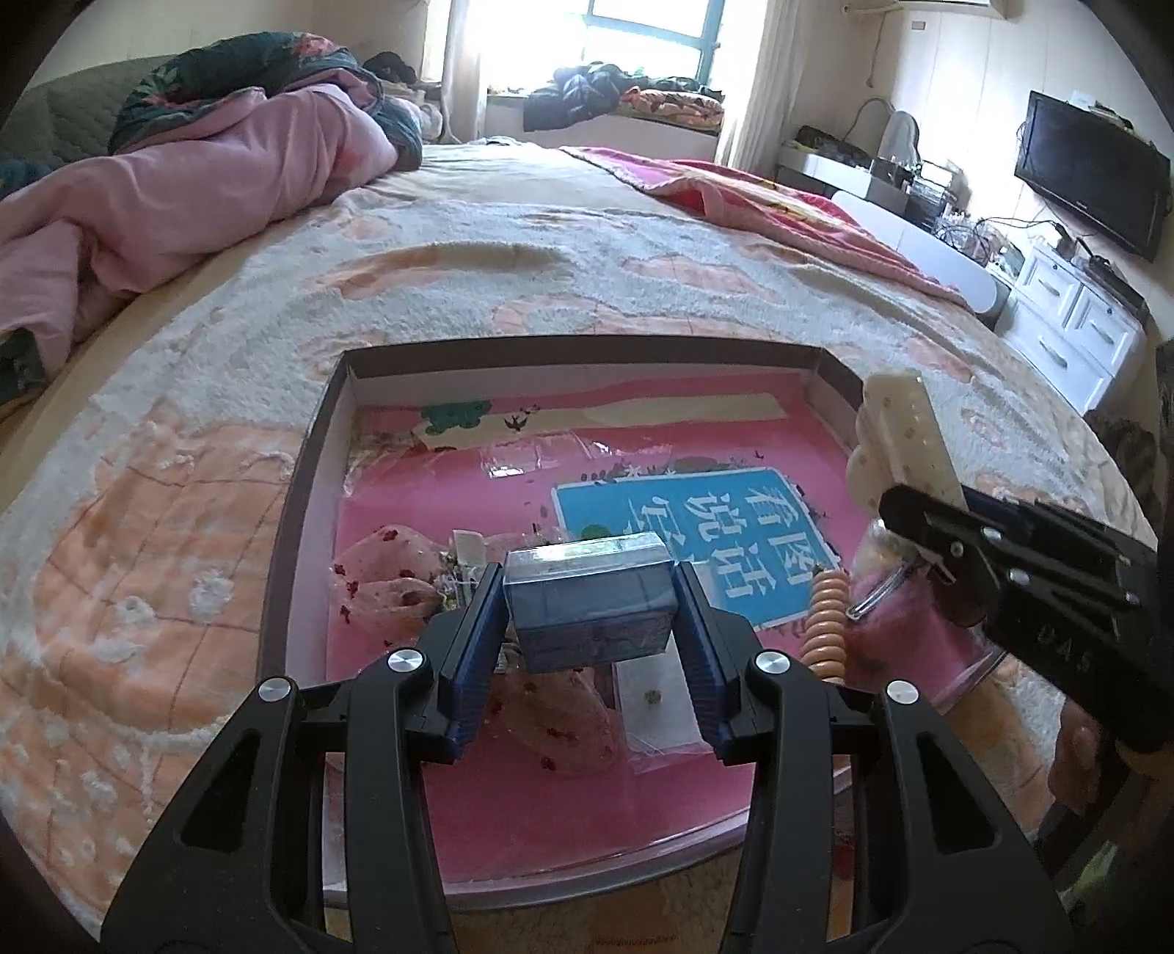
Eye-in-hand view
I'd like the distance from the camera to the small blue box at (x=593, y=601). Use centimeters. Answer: about 10 cm
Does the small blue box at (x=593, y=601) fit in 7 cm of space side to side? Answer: yes
